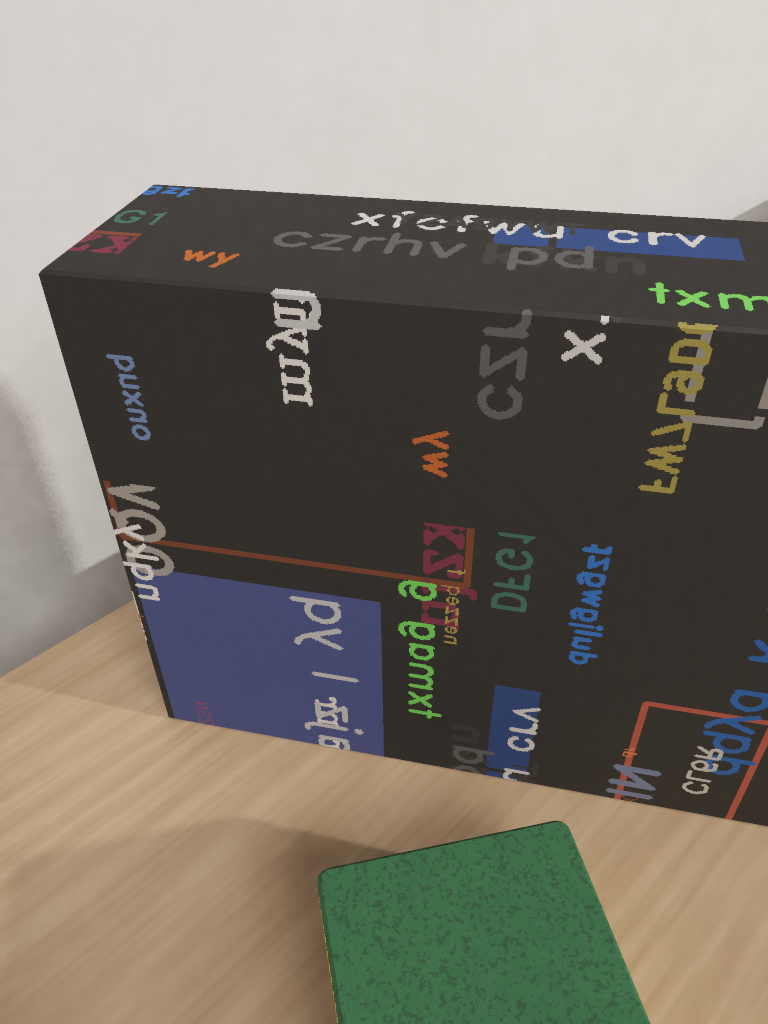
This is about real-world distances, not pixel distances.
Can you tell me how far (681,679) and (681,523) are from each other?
5.4 cm

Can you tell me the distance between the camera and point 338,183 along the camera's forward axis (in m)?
0.386

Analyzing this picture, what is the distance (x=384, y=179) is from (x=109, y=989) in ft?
1.161

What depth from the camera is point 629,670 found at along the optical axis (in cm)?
22.2

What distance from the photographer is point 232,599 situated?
23.9cm

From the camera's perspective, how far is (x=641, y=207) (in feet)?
1.956

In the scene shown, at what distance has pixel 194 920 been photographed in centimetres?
23.3

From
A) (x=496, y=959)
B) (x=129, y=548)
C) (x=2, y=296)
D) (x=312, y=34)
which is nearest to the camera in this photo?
(x=496, y=959)

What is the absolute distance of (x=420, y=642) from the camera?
0.233m

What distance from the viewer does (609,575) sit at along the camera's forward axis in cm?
20.2

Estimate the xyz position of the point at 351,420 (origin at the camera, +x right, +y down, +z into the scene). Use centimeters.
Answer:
(-0.8, -2.1, 19.0)

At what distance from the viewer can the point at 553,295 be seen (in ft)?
0.555

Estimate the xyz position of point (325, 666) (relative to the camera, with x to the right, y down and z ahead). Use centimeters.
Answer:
(-1.8, 4.7, 24.9)

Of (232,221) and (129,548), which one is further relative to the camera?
(129,548)

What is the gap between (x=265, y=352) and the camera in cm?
18.3

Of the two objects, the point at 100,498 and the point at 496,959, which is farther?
the point at 100,498

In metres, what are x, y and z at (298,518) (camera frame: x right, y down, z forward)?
(-0.022, 0.002, 0.213)

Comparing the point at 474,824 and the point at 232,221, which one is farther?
the point at 474,824

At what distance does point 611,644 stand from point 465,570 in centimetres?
4.4

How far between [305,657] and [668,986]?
5.21 inches

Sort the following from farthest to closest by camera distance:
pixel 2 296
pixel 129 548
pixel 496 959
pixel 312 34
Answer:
pixel 312 34 → pixel 2 296 → pixel 129 548 → pixel 496 959

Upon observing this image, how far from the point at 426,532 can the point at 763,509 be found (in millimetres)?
77

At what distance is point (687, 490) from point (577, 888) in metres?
0.101
